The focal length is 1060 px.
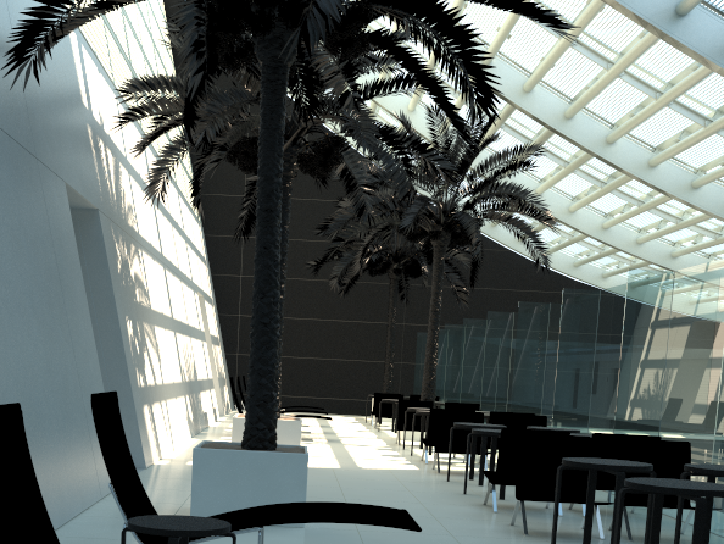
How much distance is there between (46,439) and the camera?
8.35m

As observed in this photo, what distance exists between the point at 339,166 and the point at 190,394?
6097 mm

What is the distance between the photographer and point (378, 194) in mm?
23835

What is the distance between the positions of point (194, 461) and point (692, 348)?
216 inches

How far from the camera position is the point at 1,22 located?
9.99 m

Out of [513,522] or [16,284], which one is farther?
[513,522]

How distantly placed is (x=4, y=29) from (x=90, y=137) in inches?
160

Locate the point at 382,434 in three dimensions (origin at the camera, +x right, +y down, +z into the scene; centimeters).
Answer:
(48, 364, 2402)

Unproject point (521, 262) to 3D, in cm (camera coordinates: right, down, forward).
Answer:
(499, -21, 3489)

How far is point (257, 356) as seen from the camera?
31.5ft

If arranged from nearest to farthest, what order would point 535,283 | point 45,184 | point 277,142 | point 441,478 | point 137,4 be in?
point 277,142
point 45,184
point 441,478
point 137,4
point 535,283

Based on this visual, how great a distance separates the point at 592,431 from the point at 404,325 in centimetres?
1994

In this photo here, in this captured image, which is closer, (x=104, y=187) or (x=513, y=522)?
(x=513, y=522)

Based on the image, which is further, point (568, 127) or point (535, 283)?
point (535, 283)

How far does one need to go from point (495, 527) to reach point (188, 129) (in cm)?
510

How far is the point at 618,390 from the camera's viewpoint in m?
12.1

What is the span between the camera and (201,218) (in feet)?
113

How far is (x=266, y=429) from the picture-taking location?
9516 millimetres

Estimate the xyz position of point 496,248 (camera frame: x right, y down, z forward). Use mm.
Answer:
(4217, -664, 34896)

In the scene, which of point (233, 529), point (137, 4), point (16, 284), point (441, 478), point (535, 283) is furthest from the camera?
point (535, 283)

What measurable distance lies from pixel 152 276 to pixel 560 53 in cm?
795

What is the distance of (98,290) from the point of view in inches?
527

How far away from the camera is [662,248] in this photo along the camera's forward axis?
93.3ft
